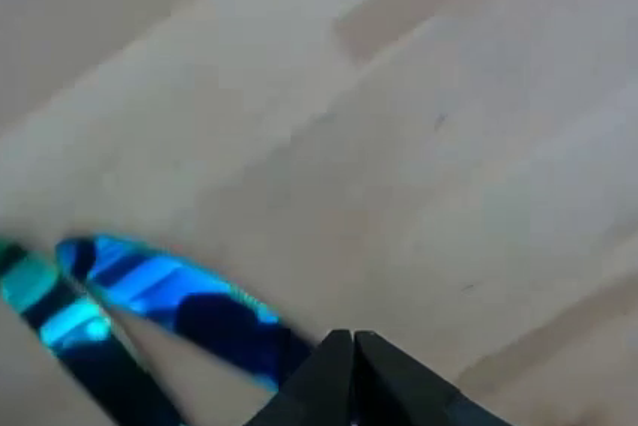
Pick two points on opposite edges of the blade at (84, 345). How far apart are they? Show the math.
Physical size ≈ 2.1 cm
Endpoints: (63, 365), (112, 321)
Size in pixels = sqrt((112 - 63)^2 + (365 - 321)^2) = 66 px
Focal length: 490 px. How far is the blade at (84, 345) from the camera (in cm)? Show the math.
Distance = focal length * physical size / size in pixels = 490 * 2.1 / 66 = 15.6 cm
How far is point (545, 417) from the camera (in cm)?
13.6
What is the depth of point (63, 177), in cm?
14.5
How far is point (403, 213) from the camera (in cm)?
13.7
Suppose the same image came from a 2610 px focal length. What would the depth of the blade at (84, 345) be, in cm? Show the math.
Distance = focal length * physical size / size in pixels = 2610 * 2.1 / 66 = 83.0 cm
